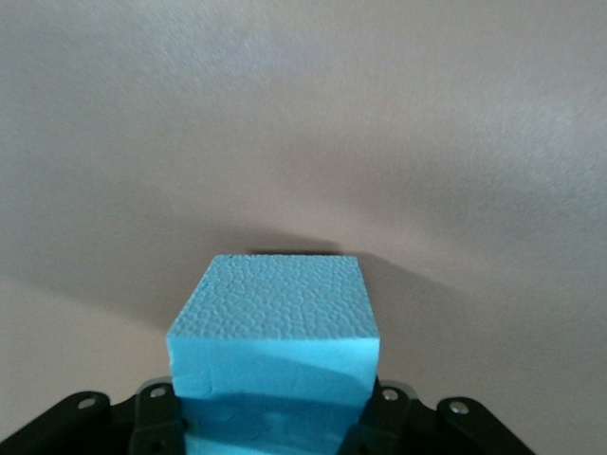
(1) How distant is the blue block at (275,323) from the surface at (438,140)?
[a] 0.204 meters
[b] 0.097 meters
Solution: [b] 0.097 meters
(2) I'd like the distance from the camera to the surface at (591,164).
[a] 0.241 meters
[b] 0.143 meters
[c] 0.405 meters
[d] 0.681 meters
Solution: [b] 0.143 meters
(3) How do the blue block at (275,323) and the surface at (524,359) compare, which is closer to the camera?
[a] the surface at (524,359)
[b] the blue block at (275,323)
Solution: [b] the blue block at (275,323)
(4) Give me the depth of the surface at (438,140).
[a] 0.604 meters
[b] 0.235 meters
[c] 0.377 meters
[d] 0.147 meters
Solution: [d] 0.147 meters
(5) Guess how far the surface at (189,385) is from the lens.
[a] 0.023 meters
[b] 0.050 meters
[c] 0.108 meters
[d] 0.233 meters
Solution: [c] 0.108 meters
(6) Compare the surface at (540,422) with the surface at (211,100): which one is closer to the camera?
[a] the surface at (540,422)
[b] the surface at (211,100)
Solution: [b] the surface at (211,100)
